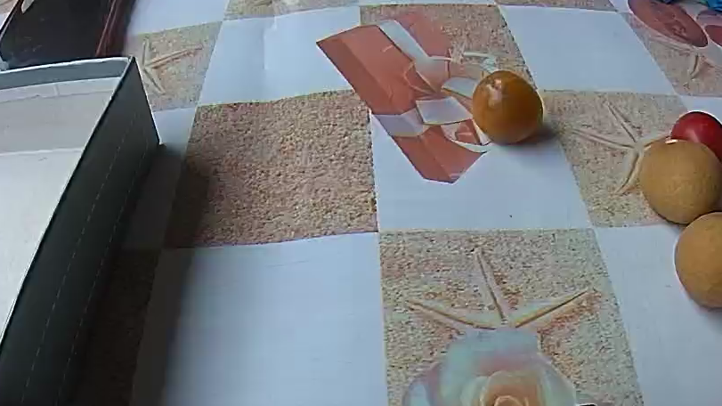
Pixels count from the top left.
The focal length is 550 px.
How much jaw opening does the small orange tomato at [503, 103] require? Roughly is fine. A grasp on the small orange tomato at [503, 103] requires a jaw opening of about 23 mm.
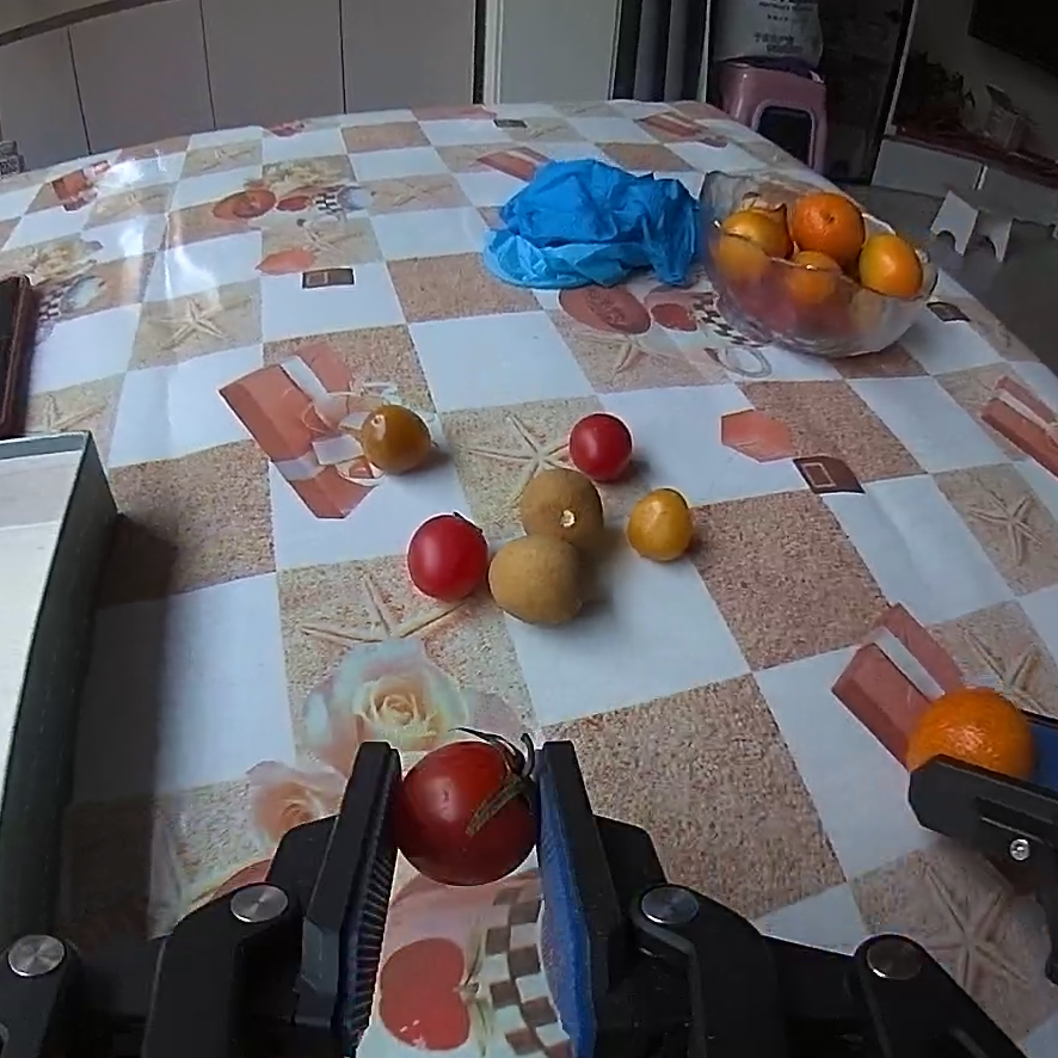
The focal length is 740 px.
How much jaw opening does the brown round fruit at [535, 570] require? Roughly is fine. A grasp on the brown round fruit at [535, 570] requires a jaw opening of about 24 mm.
